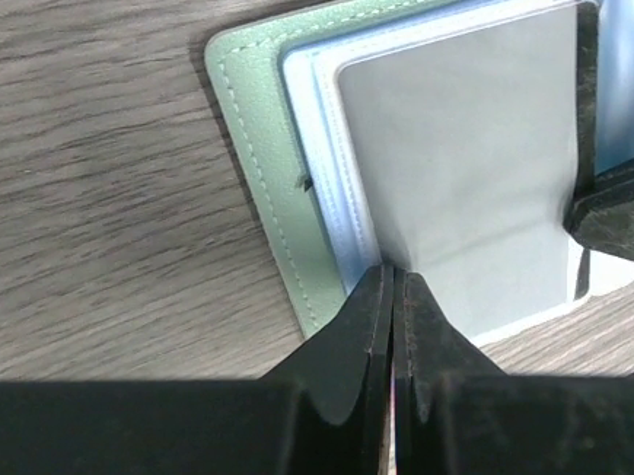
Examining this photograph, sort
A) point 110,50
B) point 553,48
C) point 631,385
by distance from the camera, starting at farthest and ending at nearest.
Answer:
point 553,48 > point 110,50 > point 631,385

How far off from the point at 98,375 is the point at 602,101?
0.130 meters

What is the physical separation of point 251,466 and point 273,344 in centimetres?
12.3

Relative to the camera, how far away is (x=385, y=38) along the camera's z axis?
123 millimetres

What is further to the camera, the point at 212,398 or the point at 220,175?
the point at 220,175

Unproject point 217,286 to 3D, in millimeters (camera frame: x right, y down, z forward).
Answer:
(-21, 10, 141)

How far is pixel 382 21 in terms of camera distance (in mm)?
125

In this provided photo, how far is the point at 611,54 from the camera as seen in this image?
14.0 centimetres

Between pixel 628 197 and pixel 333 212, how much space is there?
0.067 metres

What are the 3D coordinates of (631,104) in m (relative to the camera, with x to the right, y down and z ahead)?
(0.078, -0.033, 0.146)

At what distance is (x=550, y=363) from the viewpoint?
0.674ft

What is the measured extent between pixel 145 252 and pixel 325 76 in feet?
0.165

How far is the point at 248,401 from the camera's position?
34mm

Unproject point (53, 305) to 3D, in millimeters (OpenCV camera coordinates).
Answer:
(-50, 13, 128)

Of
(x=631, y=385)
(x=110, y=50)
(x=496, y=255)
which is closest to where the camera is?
(x=631, y=385)

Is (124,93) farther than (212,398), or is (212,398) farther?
(124,93)

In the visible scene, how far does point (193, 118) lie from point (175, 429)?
96mm

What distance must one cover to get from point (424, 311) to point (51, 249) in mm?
70

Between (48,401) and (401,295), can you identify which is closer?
(48,401)

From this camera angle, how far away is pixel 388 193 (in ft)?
0.461

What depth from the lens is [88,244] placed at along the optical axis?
126 millimetres

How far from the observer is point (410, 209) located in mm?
144

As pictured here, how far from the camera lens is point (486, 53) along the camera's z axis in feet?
0.428
